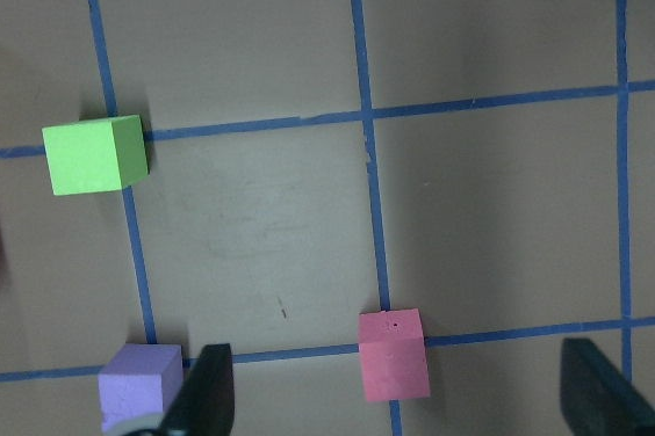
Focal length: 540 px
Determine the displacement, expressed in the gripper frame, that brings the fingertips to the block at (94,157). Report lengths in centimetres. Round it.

Shift 23 centimetres left, 3 centimetres up and 30 centimetres forward.

